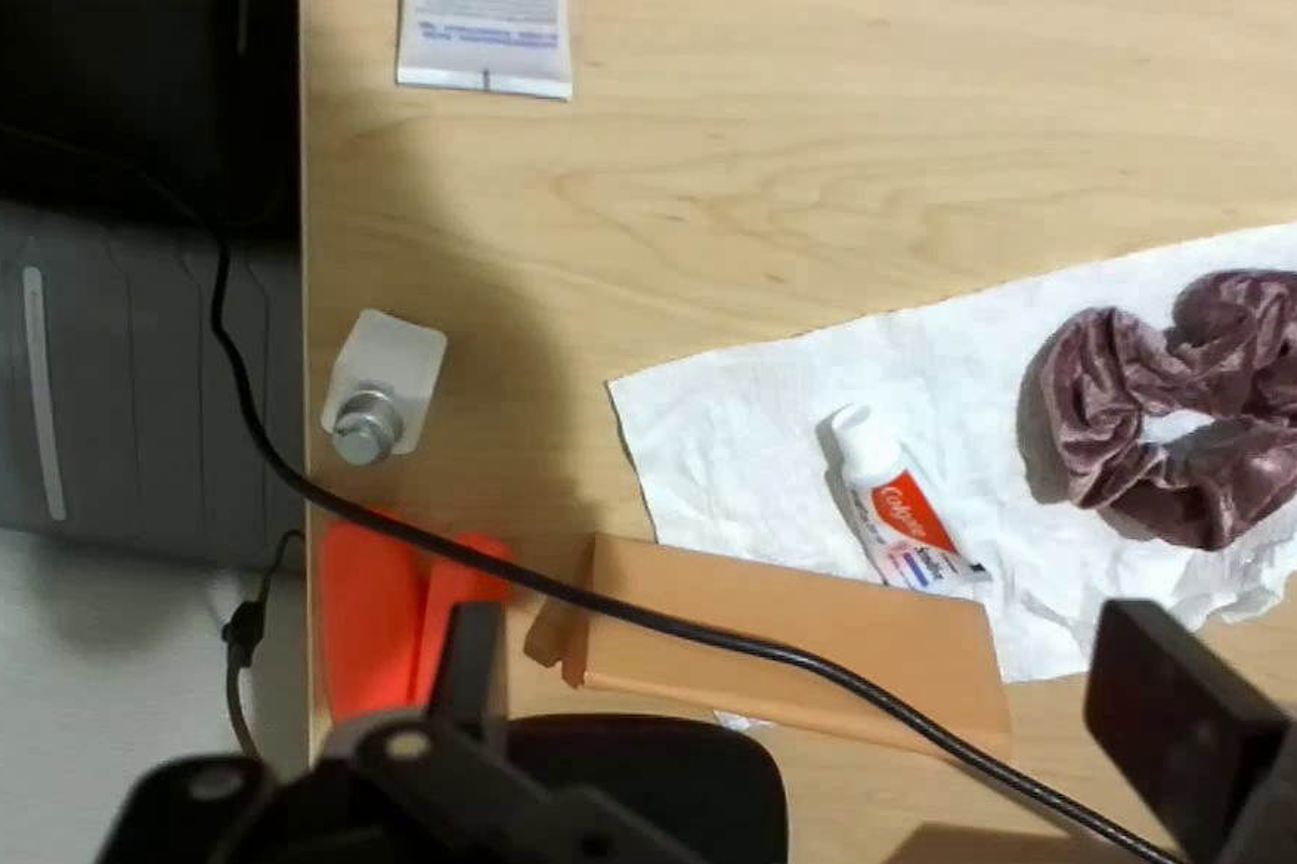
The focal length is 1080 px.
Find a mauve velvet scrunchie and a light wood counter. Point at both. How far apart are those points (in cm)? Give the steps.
Mauve velvet scrunchie: at (1254, 371), depth ≈ 36.8 cm
Light wood counter: at (830, 177), depth ≈ 35.2 cm
Gap across the image ≈ 15.9 cm
Depth gap = 36.8 - 35.2 = 1.6 cm
Straight-line distance = √(gap across the image² + depth gap²) = √(15.9² + 1.6²) = 16.0 cm
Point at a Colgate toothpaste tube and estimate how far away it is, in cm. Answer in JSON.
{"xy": [906, 510], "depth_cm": 40.0}
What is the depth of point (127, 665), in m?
1.02
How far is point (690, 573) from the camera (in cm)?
41.6
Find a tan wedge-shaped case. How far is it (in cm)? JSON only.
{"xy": [817, 615], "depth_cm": 41.3}
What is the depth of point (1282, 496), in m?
0.39
